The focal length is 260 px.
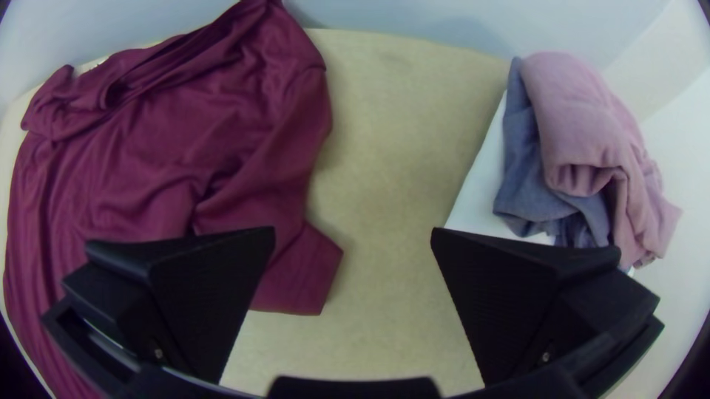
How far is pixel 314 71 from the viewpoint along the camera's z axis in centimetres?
18.3

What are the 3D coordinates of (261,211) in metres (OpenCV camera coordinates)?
(-0.058, 0.026, 0.148)

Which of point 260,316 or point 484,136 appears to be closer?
point 260,316

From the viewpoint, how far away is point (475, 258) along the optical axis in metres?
0.073

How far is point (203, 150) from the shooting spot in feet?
0.556

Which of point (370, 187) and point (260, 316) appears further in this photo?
point (370, 187)

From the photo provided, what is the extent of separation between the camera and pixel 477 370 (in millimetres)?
151

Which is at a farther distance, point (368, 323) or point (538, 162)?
point (368, 323)

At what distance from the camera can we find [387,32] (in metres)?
0.316

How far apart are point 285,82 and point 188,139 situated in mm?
92

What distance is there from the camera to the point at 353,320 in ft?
0.511

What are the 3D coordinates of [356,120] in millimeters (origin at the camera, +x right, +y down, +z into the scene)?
(1, -41, 211)

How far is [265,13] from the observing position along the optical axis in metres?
0.212

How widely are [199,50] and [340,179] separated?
179 millimetres

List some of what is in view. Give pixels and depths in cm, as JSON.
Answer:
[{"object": "t-shirt", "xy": [171, 155], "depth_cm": 16.7}]

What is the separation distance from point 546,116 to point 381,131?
0.431ft

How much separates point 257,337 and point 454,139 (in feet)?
0.760

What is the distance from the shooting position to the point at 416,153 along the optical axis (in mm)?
210
